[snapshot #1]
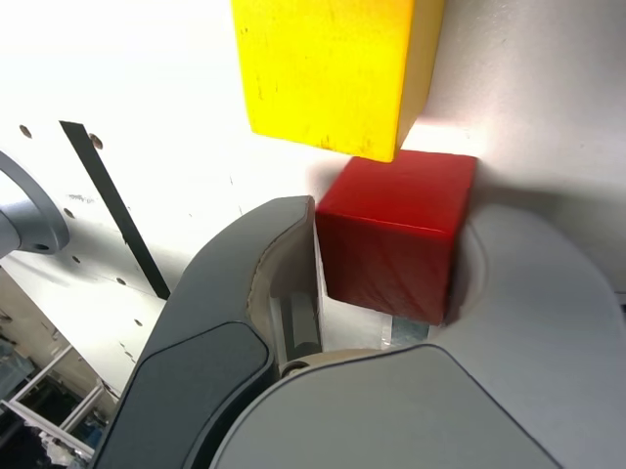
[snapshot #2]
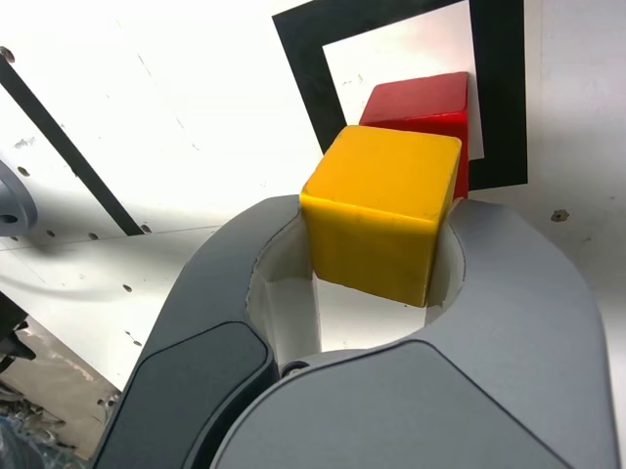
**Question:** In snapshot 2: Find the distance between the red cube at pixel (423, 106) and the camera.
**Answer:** roughly 14.4 cm

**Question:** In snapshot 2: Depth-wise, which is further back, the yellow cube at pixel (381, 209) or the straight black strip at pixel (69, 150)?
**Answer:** the straight black strip

